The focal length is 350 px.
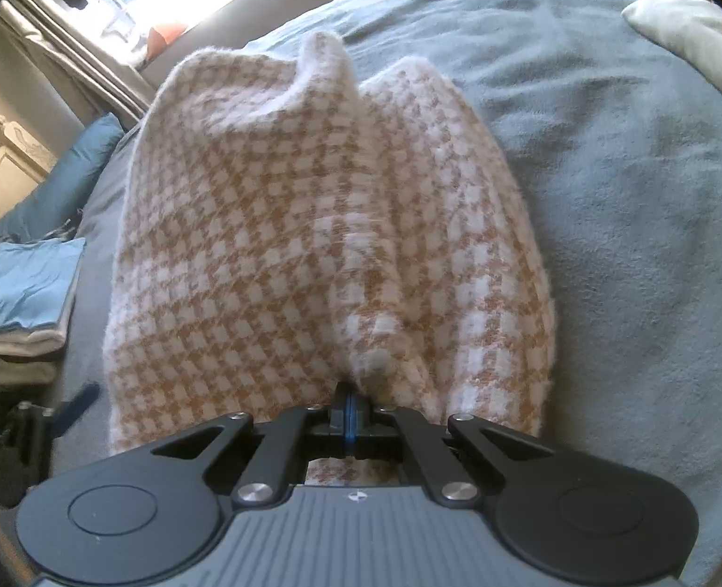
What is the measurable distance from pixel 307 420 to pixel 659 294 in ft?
0.581

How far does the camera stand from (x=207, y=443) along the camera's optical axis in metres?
0.076

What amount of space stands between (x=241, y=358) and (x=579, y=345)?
155mm

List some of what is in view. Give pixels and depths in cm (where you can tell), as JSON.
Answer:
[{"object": "white pillow", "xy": [683, 27]}, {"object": "bed", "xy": [618, 182], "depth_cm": 16.6}]

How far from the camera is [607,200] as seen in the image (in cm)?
16.5

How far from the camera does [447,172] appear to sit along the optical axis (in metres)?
0.143

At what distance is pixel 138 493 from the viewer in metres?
0.048

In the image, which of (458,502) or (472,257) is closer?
(458,502)

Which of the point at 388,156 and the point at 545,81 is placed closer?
the point at 388,156

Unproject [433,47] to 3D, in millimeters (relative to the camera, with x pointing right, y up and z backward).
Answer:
(83, 283, -325)

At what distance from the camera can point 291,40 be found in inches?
22.07

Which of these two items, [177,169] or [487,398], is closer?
[487,398]

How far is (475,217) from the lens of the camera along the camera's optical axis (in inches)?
5.32

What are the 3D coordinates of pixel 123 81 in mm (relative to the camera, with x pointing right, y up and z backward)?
(-1123, 1028, -1154)

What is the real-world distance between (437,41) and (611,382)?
15.52 inches

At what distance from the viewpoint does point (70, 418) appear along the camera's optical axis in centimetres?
17.2

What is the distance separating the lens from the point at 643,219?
0.150 m

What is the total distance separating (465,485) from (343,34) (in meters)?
0.607
